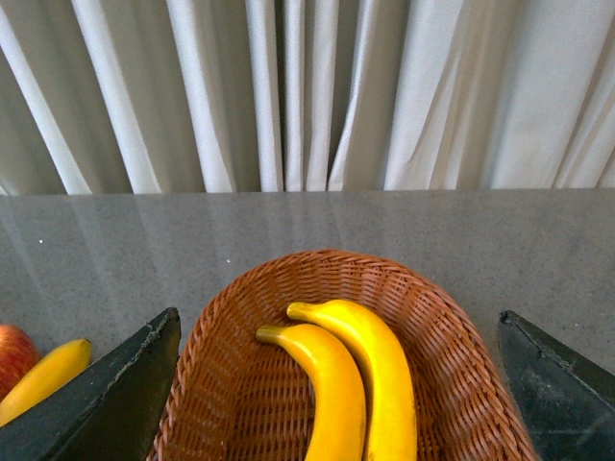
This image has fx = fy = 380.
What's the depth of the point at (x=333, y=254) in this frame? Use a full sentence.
In camera coordinates, the point at (x=333, y=254) has a depth of 40.3 cm.
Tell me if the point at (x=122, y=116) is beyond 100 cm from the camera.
nope
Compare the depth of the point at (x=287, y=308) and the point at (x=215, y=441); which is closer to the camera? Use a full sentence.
Of the point at (x=287, y=308) and the point at (x=215, y=441), the one in front from the camera's view is the point at (x=215, y=441).
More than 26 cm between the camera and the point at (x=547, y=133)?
yep
